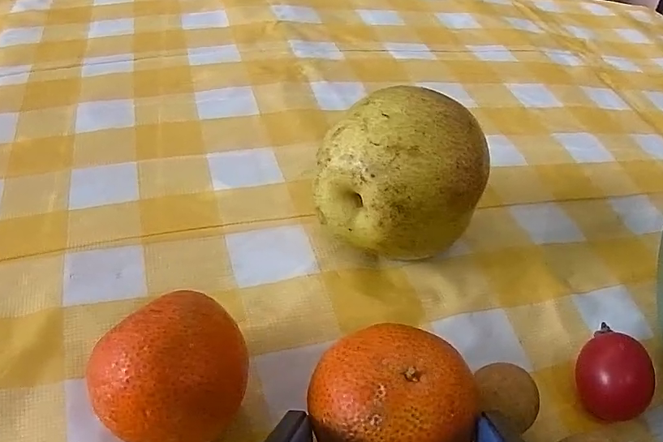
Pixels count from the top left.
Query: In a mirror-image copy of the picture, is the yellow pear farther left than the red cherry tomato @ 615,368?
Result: No.
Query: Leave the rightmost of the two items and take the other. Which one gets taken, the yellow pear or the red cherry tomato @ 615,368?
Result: The yellow pear.
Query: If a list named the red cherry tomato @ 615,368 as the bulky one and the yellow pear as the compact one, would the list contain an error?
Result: Yes.
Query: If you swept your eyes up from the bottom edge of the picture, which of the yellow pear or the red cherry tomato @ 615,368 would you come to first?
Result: The red cherry tomato.
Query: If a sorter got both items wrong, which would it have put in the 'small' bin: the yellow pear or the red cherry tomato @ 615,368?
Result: The yellow pear.
